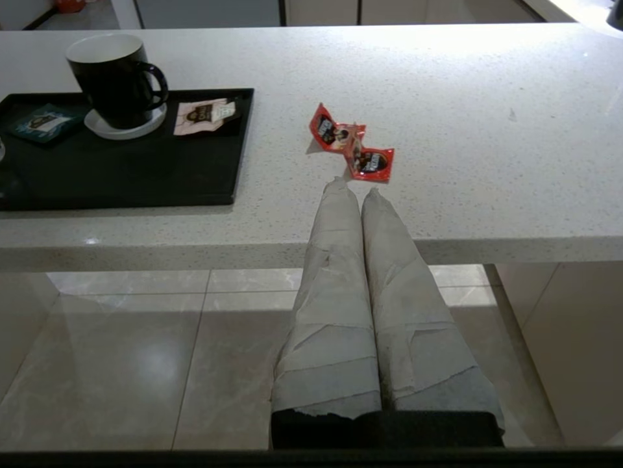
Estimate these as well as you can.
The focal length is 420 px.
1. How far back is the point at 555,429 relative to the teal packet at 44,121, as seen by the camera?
About 60.9 centimeters.
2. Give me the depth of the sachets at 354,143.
About 51.1 centimeters.
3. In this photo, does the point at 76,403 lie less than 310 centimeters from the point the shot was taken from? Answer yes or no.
Yes.
